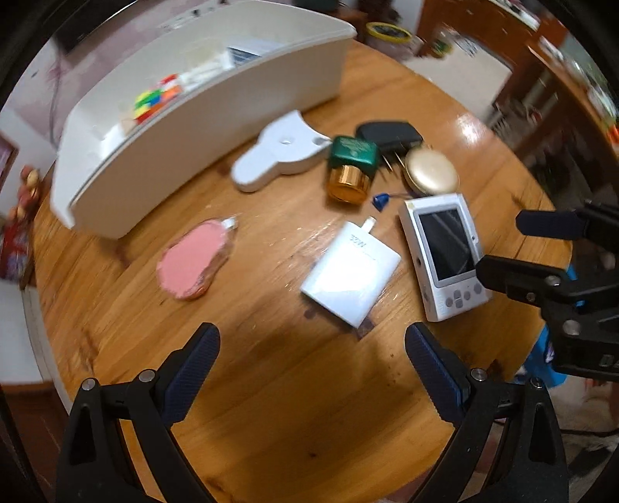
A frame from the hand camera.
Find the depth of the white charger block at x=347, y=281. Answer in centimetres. approximately 14.3 centimetres
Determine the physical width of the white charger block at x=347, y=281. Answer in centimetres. approximately 4.3 centimetres
